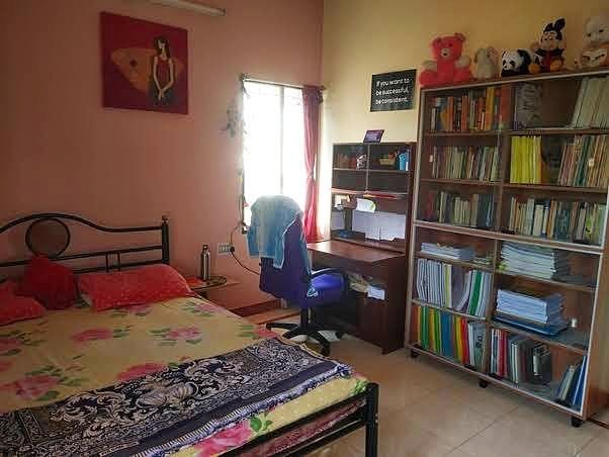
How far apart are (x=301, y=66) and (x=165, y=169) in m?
1.70

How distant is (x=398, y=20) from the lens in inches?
150

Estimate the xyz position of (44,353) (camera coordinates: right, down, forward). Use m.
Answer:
(-1.28, 0.61, 2.24)

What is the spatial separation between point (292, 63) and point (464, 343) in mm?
2850

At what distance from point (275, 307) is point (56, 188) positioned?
7.38ft

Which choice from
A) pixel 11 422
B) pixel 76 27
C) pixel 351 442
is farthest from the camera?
pixel 76 27

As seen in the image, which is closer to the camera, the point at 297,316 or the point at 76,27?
the point at 76,27

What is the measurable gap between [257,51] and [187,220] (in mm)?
1606

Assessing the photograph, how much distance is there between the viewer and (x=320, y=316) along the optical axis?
4.13 meters

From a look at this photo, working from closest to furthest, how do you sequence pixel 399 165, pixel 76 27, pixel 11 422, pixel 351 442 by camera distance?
1. pixel 11 422
2. pixel 351 442
3. pixel 76 27
4. pixel 399 165

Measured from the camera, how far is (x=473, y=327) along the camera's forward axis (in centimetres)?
315

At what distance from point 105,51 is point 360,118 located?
2.17 meters

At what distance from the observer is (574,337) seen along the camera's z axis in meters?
2.78

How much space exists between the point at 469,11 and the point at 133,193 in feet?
9.23

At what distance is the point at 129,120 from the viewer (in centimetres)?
335

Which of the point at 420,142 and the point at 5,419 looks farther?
the point at 420,142

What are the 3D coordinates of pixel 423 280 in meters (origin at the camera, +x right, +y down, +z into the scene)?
(0.90, 0.39, 3.46)

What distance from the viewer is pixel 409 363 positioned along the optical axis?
11.3 ft

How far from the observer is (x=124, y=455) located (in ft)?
4.80

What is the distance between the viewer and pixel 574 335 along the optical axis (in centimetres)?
280

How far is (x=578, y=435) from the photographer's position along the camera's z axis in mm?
2576

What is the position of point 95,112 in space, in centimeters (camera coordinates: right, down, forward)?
(-146, -81, 320)
